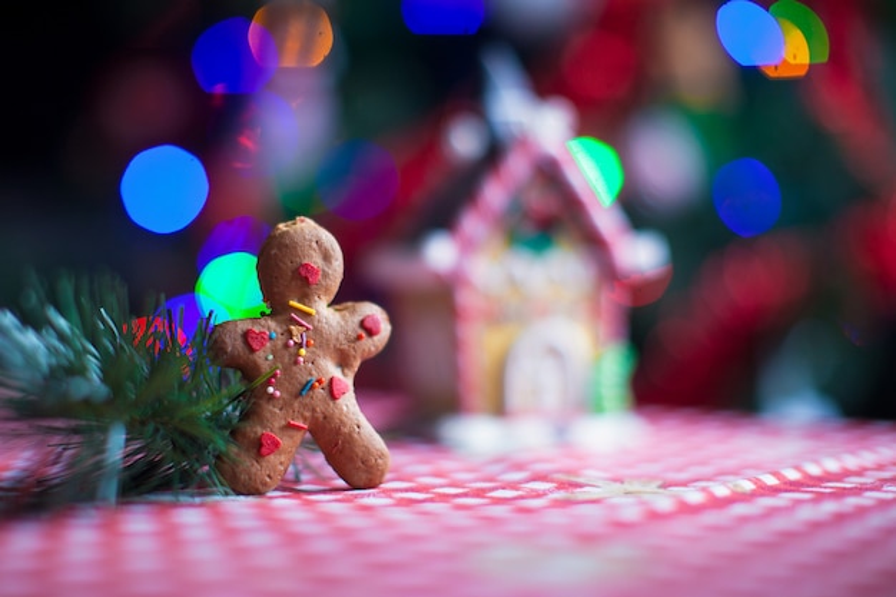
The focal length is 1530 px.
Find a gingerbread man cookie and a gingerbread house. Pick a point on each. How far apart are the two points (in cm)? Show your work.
Gingerbread man cookie: at (302, 367), depth ~ 55.0 cm
Gingerbread house: at (518, 289), depth ~ 72.3 cm
Offset across the image ~ 9.0 cm
Depth offset = 72.3 - 55.0 = 17.3 cm
Straight-line distance = sqrt(offset across the image**2 + depth offset**2) = sqrt(9.0**2 + 17.3**2) = 19.5 cm
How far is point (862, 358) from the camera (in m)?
0.885
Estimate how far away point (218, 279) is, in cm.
105.6
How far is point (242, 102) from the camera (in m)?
1.025
